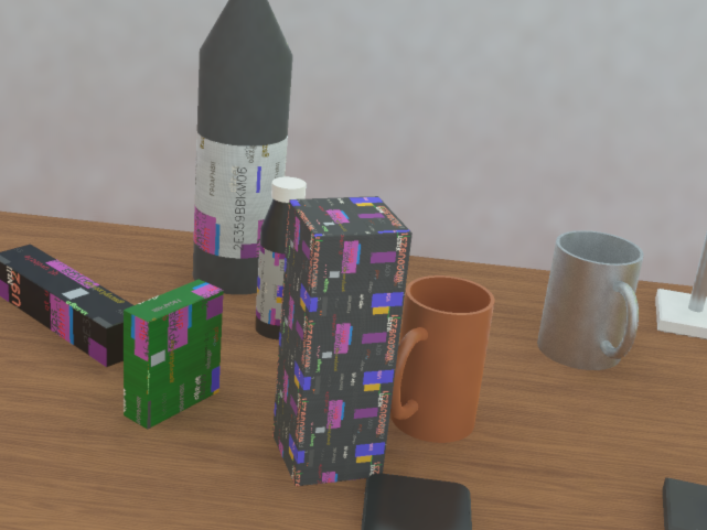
[request] Along the viewing direction, how far away is the box at [171, 352]?
[reply] It's about 807 mm away.
[request] depth of the mug at [590, 300]
[reply] It's roughly 941 mm from the lens.
[request] Say the depth of point [446, 504].
[reply] 752 mm.
[request] distance camera point [616, 302]
[reply] 943 mm from the camera.
[request] What is the distance between the camera and point [6, 261]?
[reply] Close to 974 mm.
